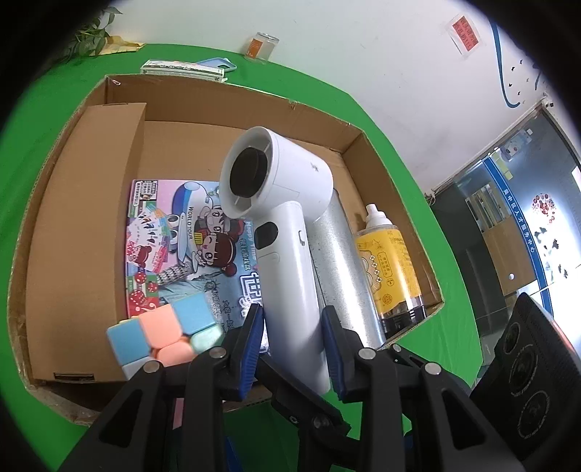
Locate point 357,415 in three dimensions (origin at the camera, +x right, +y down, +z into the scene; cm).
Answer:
(7.6, 19.0, 19.9)

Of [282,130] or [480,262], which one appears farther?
[480,262]

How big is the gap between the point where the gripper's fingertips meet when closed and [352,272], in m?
0.065

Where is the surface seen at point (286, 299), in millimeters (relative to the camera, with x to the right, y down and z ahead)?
(-2, 23, 104)

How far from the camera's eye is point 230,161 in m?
0.130

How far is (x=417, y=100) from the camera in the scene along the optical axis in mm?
890

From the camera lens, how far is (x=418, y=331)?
314 millimetres

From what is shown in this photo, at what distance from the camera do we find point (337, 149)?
1.364 ft

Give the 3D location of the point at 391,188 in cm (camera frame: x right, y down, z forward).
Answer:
(16.6, -10.2, 33.3)

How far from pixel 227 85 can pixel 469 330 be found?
747mm

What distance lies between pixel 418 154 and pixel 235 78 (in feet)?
4.884

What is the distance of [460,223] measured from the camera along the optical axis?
1.878m

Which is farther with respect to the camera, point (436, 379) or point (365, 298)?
point (365, 298)

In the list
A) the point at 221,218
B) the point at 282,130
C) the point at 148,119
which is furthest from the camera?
the point at 282,130

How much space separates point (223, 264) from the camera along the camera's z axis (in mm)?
175

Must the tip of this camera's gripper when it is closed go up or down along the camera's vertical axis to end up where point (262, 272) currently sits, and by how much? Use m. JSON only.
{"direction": "up", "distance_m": 0.023}

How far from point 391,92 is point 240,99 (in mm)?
991

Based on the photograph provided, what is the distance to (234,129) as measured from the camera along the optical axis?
30.9 centimetres

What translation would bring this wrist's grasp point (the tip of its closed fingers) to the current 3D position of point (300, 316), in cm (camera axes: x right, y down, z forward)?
(0.5, -0.4, -2.8)

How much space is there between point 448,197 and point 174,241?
261.8 centimetres

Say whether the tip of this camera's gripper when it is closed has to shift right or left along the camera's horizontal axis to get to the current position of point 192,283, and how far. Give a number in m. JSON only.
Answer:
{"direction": "left", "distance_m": 0.074}

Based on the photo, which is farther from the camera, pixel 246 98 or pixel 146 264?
pixel 246 98

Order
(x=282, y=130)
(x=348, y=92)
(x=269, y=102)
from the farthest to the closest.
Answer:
(x=348, y=92) → (x=282, y=130) → (x=269, y=102)

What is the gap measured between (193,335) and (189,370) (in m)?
0.033

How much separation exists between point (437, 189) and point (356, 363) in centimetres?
257.9

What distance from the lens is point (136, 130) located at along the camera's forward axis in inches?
5.89

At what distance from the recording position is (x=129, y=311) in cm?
12.2
